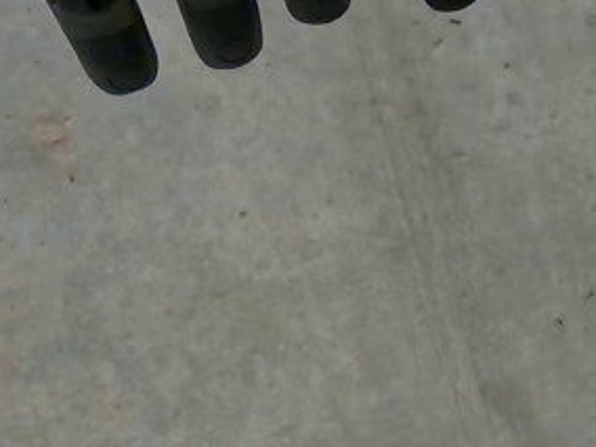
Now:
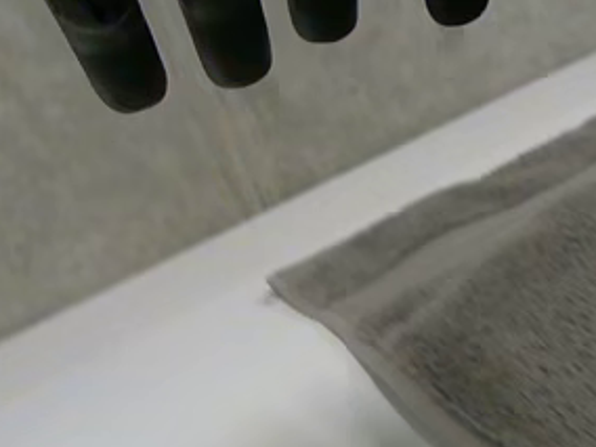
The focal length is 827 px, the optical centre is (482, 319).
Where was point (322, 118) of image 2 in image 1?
[565, 442]
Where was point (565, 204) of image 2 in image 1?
out of view
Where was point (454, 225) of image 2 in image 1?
out of view
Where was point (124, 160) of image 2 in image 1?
out of view
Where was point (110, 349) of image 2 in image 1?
out of view
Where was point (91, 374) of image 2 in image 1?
out of view
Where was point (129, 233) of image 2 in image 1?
out of view
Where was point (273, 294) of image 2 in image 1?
out of view
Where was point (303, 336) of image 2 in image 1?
out of view
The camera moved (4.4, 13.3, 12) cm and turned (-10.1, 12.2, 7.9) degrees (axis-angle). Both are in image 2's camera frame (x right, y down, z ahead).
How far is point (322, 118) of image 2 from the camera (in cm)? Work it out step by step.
Match in image 1: (565, 442)
Lens distortion: small
With the camera's turn undone = (565, 442) rotated by (10.1, -12.2, -7.9) degrees = (394, 295)
Shift in y = 295 − 118 = 177 px
Pixels from centre = 295 − 319 = -24 px
Depth = (focal length × move down − pixels from centre × move ahead) / shift = (827 × 13.3 − (-24) × 12) / 177 = (10999.1 − (-288)) / 177 = 11287.1 / 177 = 63.8 cm
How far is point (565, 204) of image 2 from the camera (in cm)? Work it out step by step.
Match in image 1: out of view, so can't triangulate
Depth by eye ≈ 33.9 cm
